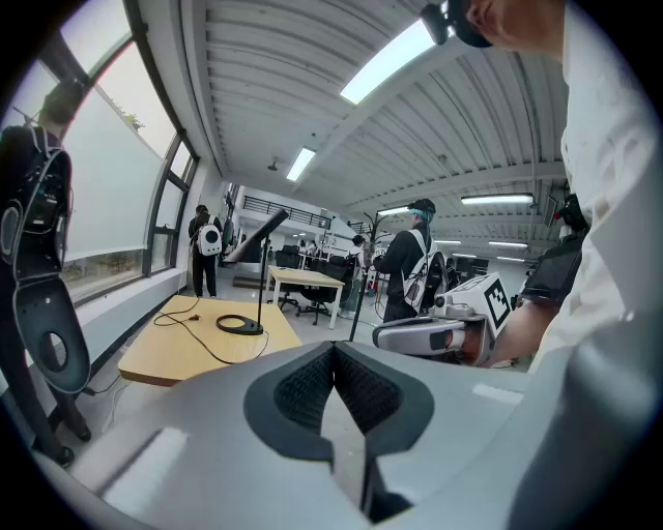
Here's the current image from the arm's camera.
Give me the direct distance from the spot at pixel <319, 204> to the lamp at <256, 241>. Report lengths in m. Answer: ~4.45 m.
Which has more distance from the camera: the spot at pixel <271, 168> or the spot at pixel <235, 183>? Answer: The spot at pixel <235, 183>.
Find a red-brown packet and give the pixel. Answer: Not in view.
